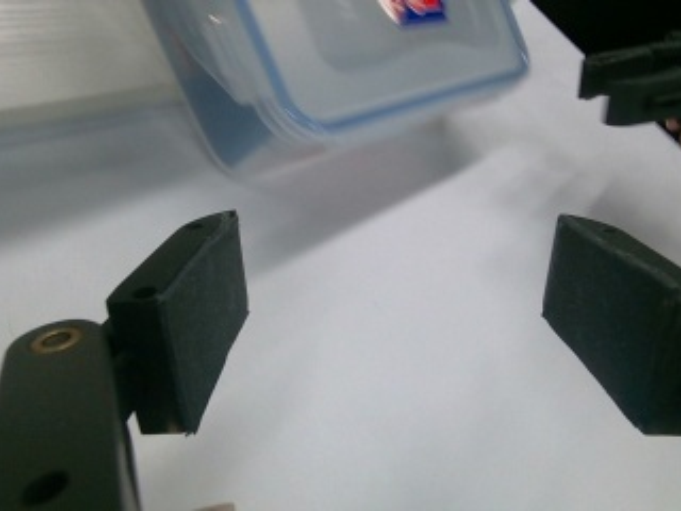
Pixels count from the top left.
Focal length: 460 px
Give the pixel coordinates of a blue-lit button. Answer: blue-lit button not visible
Which one is deeper in the image, the point at 428,416 or the point at 518,222? Answer: the point at 518,222
